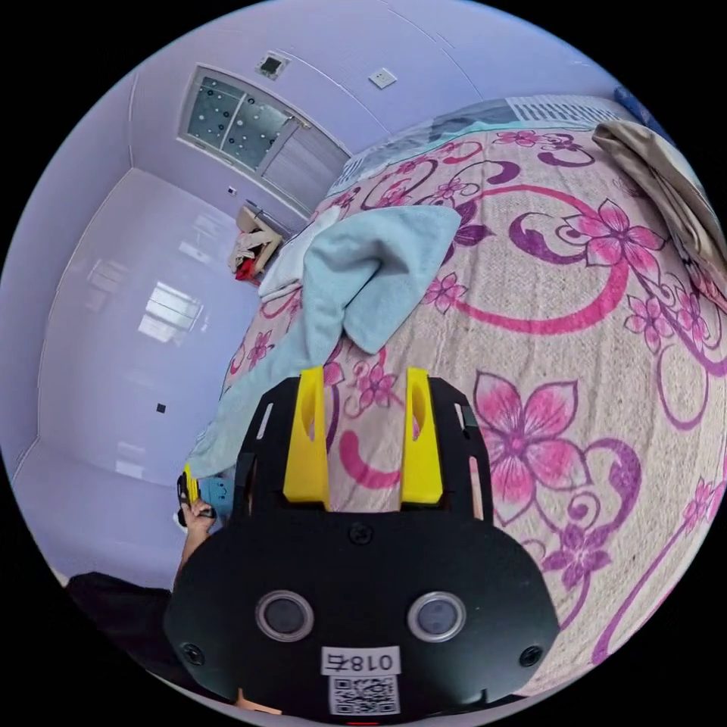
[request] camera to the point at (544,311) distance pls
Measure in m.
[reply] Looking through the camera, the point at (544,311) is about 0.150 m away.
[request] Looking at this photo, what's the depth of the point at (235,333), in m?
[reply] The distance between the lens and the point at (235,333) is 2.250 m.
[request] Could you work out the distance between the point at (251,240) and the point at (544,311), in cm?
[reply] The point at (251,240) and the point at (544,311) sit about 251.7 cm from each other.
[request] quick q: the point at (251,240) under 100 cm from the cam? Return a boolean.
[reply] False
